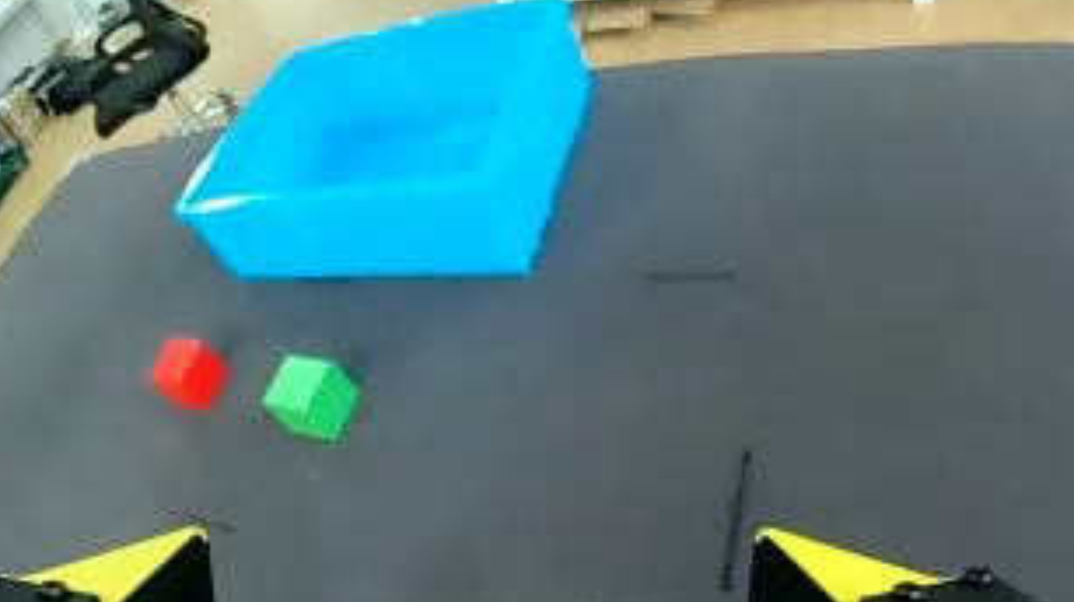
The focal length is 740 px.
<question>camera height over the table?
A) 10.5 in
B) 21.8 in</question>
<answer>A</answer>
